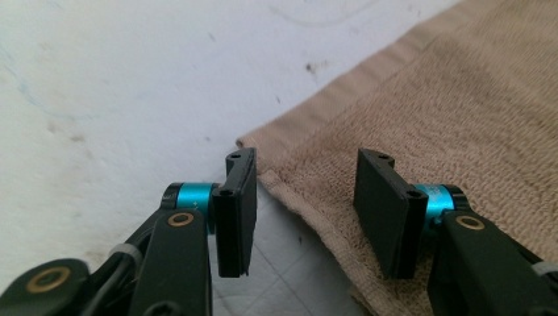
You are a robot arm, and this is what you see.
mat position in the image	(x=402, y=113)
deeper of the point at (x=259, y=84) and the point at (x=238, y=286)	the point at (x=259, y=84)
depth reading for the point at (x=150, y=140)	126 mm
